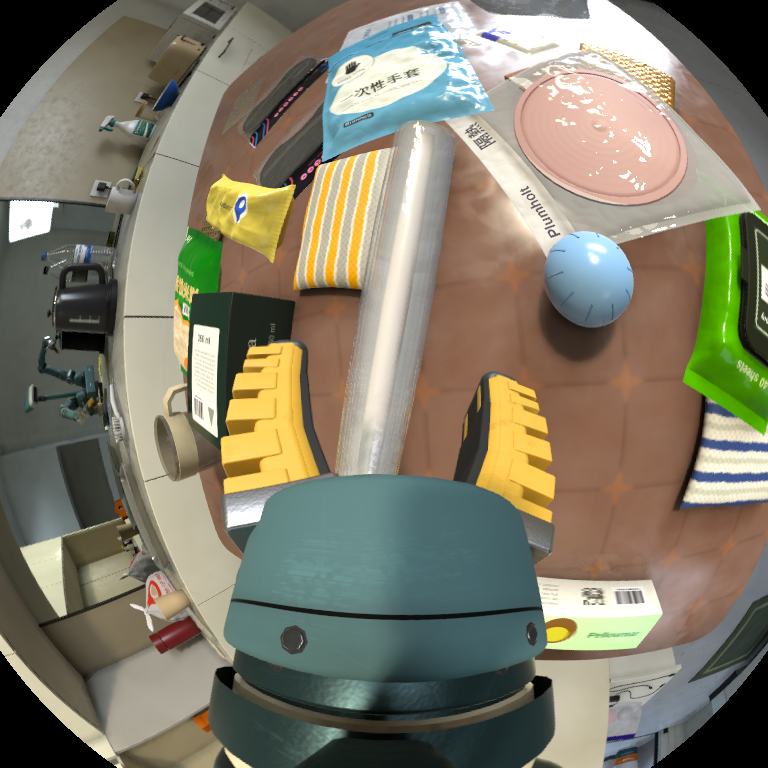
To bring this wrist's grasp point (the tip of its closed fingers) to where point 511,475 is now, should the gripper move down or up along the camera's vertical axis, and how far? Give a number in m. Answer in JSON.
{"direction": "down", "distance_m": 0.020}

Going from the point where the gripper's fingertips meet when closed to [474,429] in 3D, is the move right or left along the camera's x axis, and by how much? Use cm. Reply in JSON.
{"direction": "right", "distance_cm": 3.0}

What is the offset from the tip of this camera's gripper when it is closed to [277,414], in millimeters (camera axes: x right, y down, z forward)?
(-34, 3, -42)

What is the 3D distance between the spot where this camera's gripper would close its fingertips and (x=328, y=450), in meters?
0.167

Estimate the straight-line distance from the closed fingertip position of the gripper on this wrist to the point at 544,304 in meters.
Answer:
0.127

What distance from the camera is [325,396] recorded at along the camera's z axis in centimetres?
25.8

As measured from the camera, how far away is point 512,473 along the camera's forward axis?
70 mm

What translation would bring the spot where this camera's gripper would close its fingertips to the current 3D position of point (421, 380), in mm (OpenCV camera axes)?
(25, -8, 93)

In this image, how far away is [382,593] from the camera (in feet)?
0.096

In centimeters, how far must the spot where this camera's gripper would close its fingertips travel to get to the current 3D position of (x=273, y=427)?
5.8

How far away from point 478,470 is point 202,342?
263mm

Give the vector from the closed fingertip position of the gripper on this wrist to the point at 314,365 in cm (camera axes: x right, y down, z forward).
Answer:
(-6.9, -2.3, 14.2)

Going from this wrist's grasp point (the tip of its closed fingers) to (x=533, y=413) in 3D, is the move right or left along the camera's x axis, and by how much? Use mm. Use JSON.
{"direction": "right", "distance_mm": 55}

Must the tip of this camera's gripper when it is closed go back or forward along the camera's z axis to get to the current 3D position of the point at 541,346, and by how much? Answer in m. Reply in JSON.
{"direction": "forward", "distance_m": 0.049}

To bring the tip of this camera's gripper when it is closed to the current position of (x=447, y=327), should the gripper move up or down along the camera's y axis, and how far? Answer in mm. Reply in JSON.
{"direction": "up", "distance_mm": 46}

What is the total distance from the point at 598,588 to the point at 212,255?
52.5 cm

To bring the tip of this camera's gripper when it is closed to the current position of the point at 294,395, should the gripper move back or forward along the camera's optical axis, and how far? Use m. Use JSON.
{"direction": "back", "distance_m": 0.034}

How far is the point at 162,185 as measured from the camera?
1.556 feet

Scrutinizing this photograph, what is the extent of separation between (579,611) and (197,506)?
82.3 centimetres

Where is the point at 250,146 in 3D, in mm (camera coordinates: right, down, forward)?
(-213, -379, 300)
